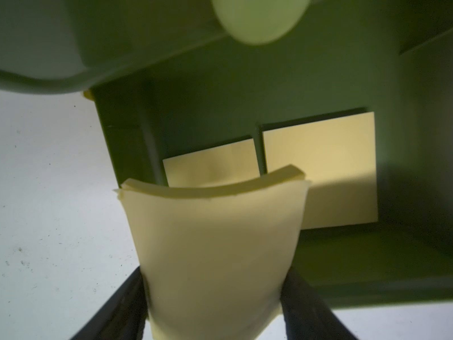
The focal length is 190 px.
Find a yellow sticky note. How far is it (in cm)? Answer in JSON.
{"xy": [329, 148], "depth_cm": 14.8}
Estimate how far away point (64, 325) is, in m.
0.219
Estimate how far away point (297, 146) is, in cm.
15.1
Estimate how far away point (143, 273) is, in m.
0.080
